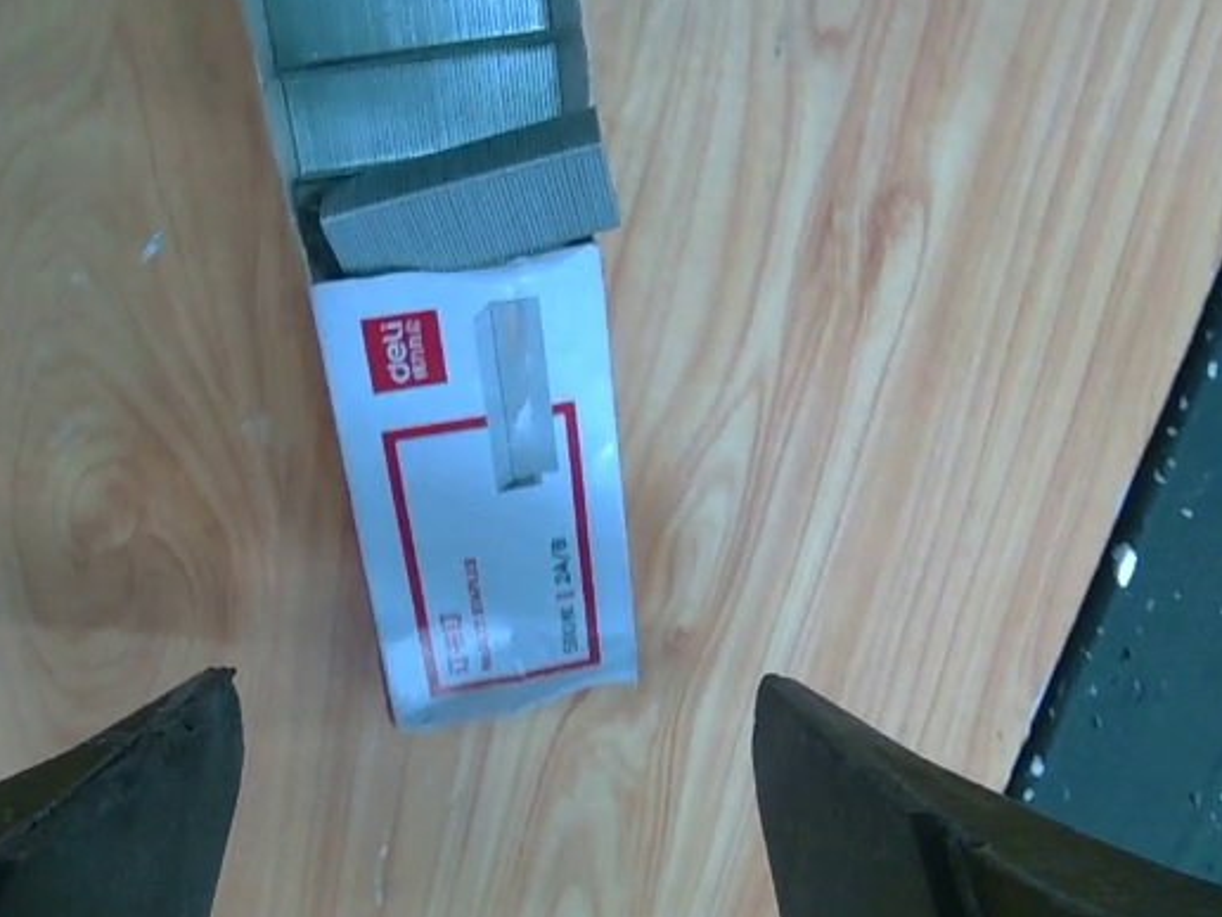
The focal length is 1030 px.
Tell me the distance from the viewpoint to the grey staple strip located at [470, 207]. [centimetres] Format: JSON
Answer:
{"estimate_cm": 12.6}
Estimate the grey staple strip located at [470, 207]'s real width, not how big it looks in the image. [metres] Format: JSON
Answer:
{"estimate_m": 0.014}
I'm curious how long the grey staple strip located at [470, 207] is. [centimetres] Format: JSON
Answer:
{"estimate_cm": 3.6}
